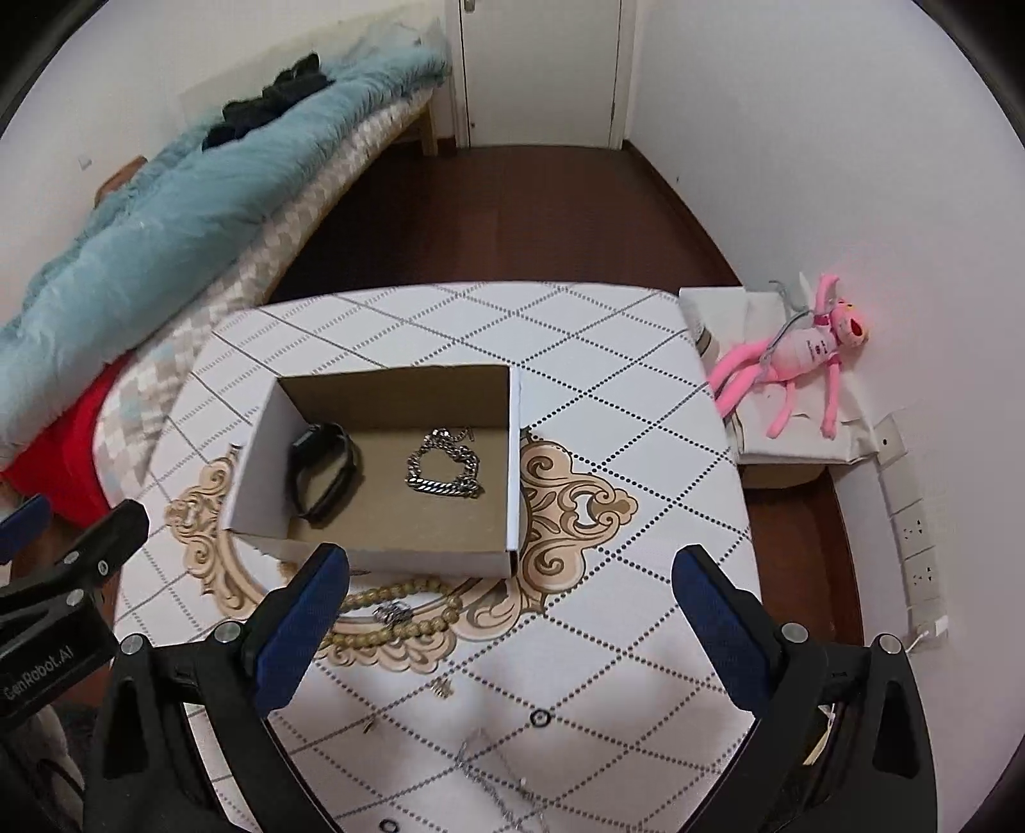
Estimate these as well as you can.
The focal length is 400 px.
I'm about to grab the silver charm @ <446, 441>. How wide is it? I need it in millimeters. 54
Need the closer of the pink plush toy @ <795, 354> and the silver charm @ <446, 441> to the camera. silver charm
Estimate the distance between the camera and the box @ <389, 527>. I need it in millimeters. 264
